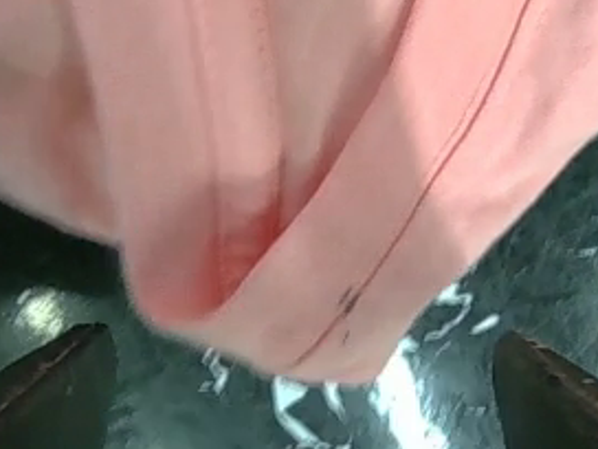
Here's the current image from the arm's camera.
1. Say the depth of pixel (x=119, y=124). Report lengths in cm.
13.0 cm
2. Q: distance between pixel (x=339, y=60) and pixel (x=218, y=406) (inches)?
3.2 in
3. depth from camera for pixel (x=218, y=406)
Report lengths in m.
0.178 m
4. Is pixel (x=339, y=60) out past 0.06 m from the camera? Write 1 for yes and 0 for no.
1
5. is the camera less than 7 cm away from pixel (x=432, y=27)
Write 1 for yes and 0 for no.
0
